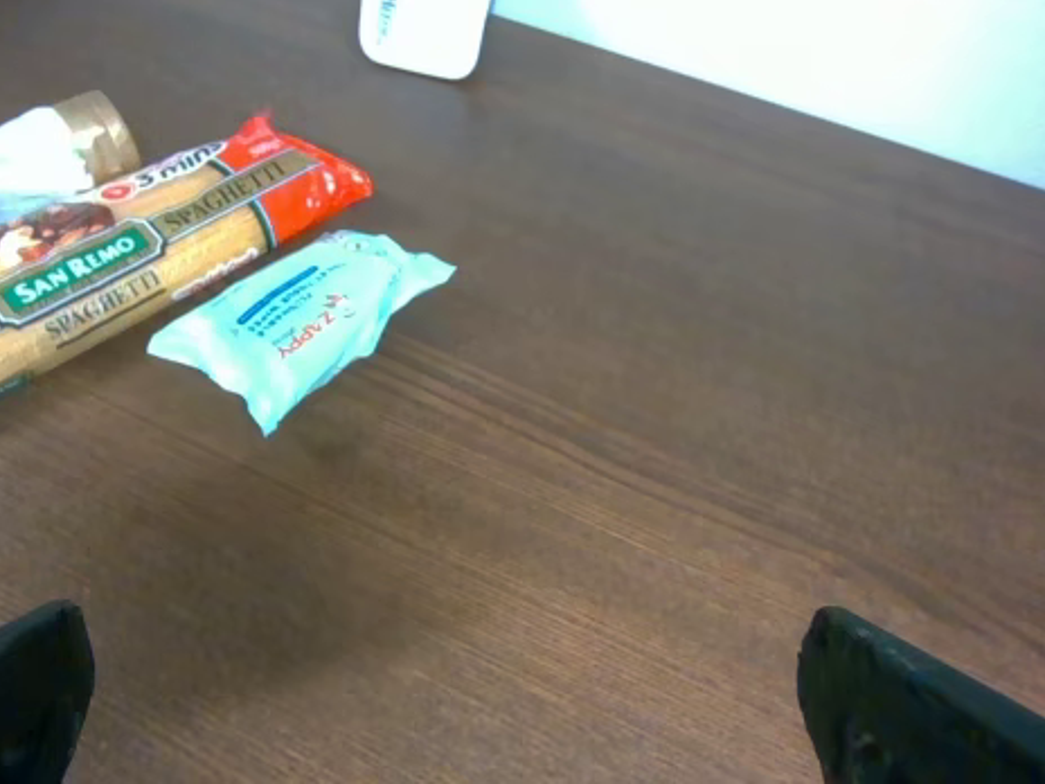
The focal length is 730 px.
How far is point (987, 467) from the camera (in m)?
0.369
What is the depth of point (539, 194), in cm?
47.3
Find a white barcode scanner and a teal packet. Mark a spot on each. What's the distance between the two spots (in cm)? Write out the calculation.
White barcode scanner: at (408, 25), depth ≈ 52.8 cm
Teal packet: at (293, 323), depth ≈ 32.5 cm
Offset in the image plane ≈ 23.4 cm
Depth offset = 52.8 - 32.5 = 20.3 cm
Straight-line distance = sqrt(offset in the image plane^2 + depth offset^2) = sqrt(23.4^2 + 20.3^2) = 31.0 cm
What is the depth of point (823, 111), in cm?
59.4
